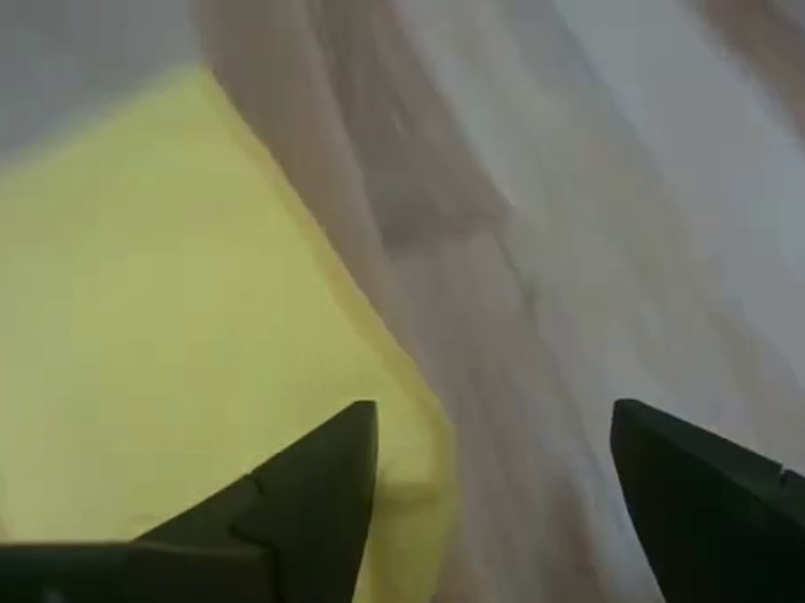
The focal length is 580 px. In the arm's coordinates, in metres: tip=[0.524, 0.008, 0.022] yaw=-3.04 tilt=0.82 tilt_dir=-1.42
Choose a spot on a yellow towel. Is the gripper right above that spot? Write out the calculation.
Yellow towel: pixel (130, 328)
Spot straight below the gripper: (492, 460)
Offset right in the picture ≈ -0.101 m
Offset up in the picture ≈ 0.038 m
Picture right, in the arm's axes = (cos(yaw), sin(yaw)) = (cos(-3.04), sin(-3.04)) = (-0.995, -0.101)
Picture up, in the arm's axes = (-sin(yaw), cos(yaw)) = (0.101, -0.995)
Move = offset right * picture right + offset up * picture up = -0.101 * (-0.995, -0.101) + 0.038 * (0.101, -0.995) = (0.104, -0.028) m
Target = tip + move = (0.524, 0.008) + (0.104, -0.028) = (0.628, -0.020) m
Distance to move = sqrt(0.104^2 + (-0.028)^2) = 0.108 m
Lined up (within 0.02 m)? 0.108 >= 0.02, so no
